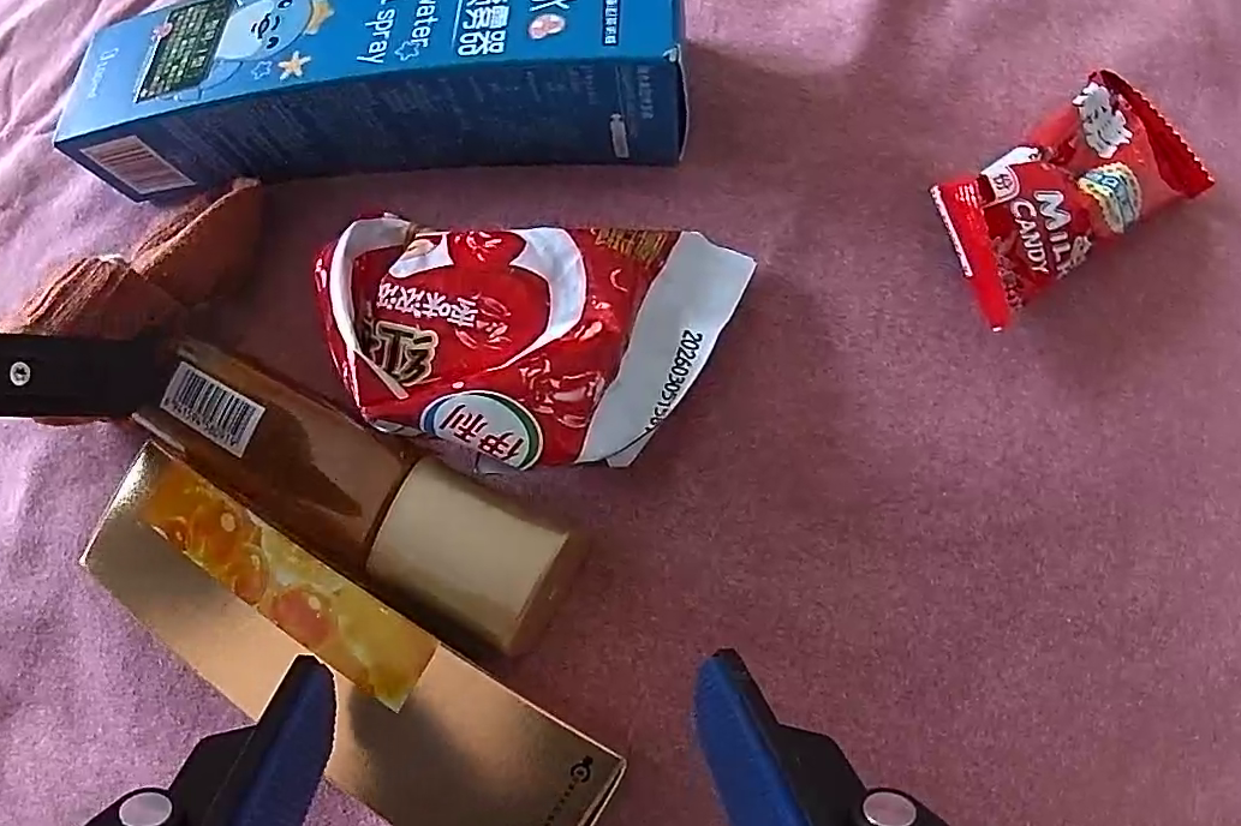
Let's figure out how wide the gold cap is.
2.6cm
Can you measure the gold carton located at column 441, row 749 to the blue nasal spray box located at column 527, row 45?
a: 14.4cm
b: 30.0cm
c: 62.6cm
d: 6.9cm
a: 14.4cm
In three-dimensional space, how far apart are the gold cap located at column 460, row 548 and the small red candy wrapper located at column 541, row 342?
a: 7.5cm
b: 4.3cm
b: 4.3cm
The small red candy wrapper located at column 541, row 342 length?
a: 11.5cm
b: 7.9cm
b: 7.9cm
